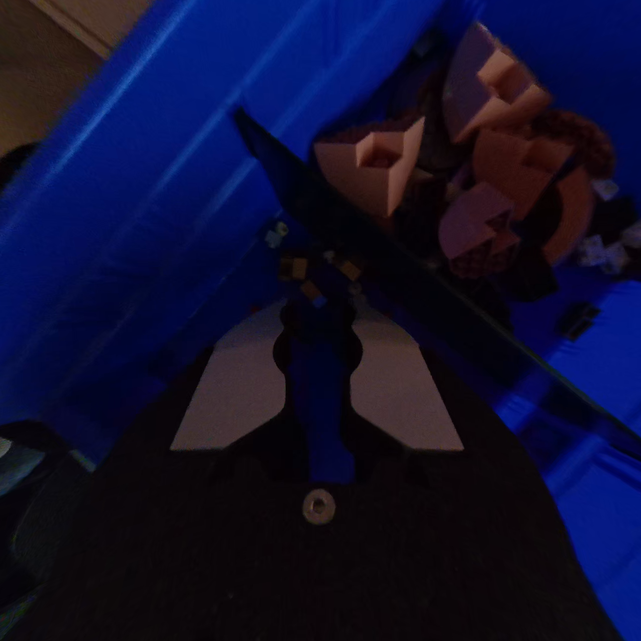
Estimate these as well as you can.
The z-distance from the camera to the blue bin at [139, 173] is 78mm.
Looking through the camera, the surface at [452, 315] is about 108mm away.
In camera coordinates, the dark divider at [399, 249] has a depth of 87mm.
